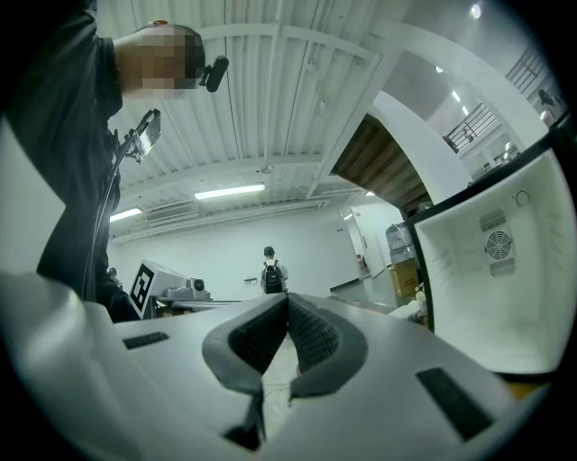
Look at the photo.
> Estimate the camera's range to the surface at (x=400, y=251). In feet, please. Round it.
6
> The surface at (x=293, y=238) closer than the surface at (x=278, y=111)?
nope
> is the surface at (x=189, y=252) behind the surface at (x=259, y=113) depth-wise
yep
